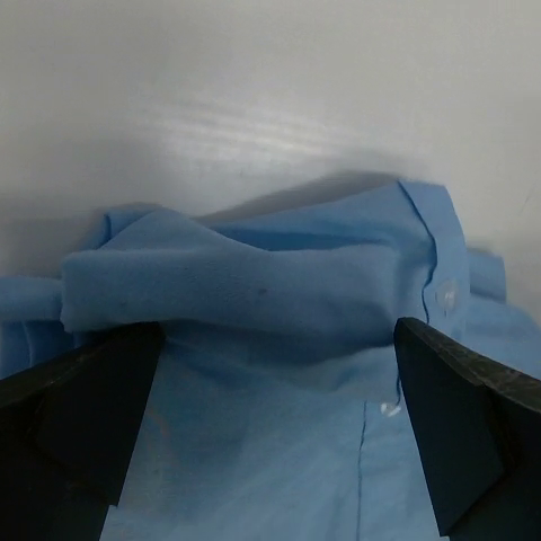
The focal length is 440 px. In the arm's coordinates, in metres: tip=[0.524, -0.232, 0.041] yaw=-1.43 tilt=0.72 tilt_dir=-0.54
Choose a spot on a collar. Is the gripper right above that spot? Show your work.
Collar: at (267, 276)
Spot straight below the gripper: (270, 320)
Offset right in the picture: about -0.005 m
Offset up in the picture: about 0.021 m
Picture right, in the arm's axes = (cos(yaw), sin(yaw)) = (cos(-1.43), sin(-1.43)) = (0.140, -0.990)
Picture up, in the arm's axes = (-sin(yaw), cos(yaw)) = (0.990, 0.140)
Move = offset right * picture right + offset up * picture up = -0.005 * (0.140, -0.990) + 0.021 * (0.990, 0.140) = (0.020, 0.008) m
Goal = tip + move = (0.524, -0.232) + (0.020, 0.008) = (0.544, -0.224) m
Distance to move = sqrt(0.020^2 + 0.008^2) = 0.022 m
Lined up (within 0.02 m)? 0.022 >= 0.02, so no
